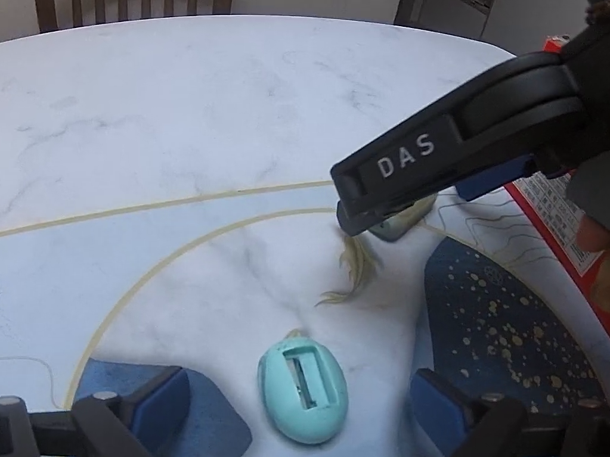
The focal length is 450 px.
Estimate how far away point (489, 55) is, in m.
0.48
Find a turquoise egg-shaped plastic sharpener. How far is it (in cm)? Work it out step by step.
Pixel: (301, 377)
Opposite edges: (279, 342), (328, 439)
Size in pixels = √((328 − 279)² + (439 − 342)²) = 109 px
Actual size ≈ 3.9 cm
Distance = focal length × actual size ÷ size in pixels = 450 × 3.9 ÷ 109 = 16.1 cm
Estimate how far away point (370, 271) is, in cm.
21.3
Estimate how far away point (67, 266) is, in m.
0.19
